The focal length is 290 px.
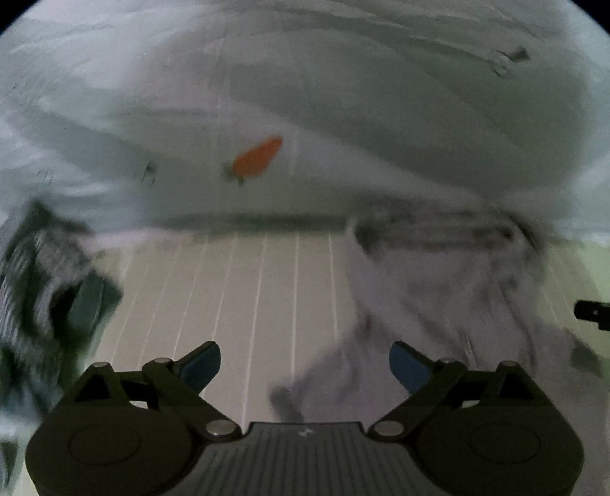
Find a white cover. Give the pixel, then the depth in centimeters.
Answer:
(343, 115), 22.5 centimeters

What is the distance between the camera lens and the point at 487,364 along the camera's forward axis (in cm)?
19.2

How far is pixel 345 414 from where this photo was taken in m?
0.188

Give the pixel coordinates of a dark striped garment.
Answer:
(38, 290)

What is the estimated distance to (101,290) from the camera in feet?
0.886

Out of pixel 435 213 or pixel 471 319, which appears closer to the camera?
pixel 471 319

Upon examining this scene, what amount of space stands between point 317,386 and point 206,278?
0.555ft

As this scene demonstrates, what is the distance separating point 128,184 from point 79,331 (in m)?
0.181

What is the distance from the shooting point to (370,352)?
21.9cm

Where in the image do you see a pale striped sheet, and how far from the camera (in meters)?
(244,290), 0.282 meters

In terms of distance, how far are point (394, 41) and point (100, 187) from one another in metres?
0.361

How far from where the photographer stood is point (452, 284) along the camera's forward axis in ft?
0.815

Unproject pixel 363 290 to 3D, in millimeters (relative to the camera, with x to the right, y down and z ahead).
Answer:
(48, 13, 230)

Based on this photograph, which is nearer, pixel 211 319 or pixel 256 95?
pixel 256 95

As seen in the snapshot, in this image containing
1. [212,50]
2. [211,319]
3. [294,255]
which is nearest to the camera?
[212,50]

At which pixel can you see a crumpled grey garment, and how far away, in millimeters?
(439, 305), 235 millimeters

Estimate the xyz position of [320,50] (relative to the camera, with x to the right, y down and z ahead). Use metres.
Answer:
(0.012, -0.184, 0.180)

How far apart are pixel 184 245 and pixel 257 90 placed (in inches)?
8.24

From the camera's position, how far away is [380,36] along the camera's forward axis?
6.50 inches

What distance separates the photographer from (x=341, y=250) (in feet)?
1.016

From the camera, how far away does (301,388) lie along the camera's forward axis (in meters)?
0.203
